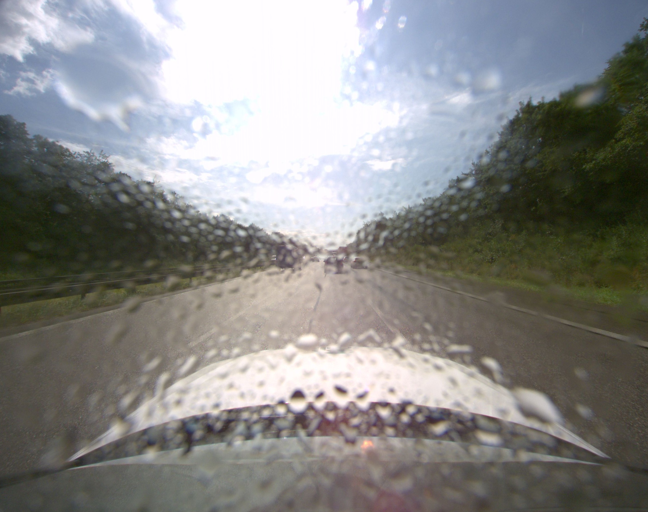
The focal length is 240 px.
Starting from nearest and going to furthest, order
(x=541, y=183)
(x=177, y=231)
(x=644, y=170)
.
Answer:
(x=644, y=170) < (x=541, y=183) < (x=177, y=231)

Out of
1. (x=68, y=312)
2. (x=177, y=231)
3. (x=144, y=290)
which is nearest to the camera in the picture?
(x=68, y=312)

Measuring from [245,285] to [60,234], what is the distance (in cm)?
3752

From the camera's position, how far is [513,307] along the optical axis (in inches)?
268

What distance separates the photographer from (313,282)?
46.3 feet

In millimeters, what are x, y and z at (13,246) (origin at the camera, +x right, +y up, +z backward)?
(-35397, 932, -27279)

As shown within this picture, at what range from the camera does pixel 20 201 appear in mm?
30791

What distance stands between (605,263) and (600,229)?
3.75 metres

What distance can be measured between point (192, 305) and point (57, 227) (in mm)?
41670

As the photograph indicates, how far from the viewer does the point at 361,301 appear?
7945mm

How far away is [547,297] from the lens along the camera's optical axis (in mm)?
8273

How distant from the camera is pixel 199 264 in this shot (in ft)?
191

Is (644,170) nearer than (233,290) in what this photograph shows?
No

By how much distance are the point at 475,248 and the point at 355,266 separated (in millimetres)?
12231

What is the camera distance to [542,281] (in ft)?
42.2

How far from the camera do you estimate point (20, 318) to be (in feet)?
19.2

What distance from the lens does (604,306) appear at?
22.2 ft

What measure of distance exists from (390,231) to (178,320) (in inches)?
2638

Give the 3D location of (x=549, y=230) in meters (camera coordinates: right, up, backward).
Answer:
(15.30, 1.64, -16.76)

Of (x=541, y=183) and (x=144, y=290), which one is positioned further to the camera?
(x=541, y=183)

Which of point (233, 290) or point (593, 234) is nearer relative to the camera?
point (233, 290)

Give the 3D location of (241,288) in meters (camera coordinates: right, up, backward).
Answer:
(-4.27, -1.62, -11.87)

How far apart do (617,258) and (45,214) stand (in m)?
60.6
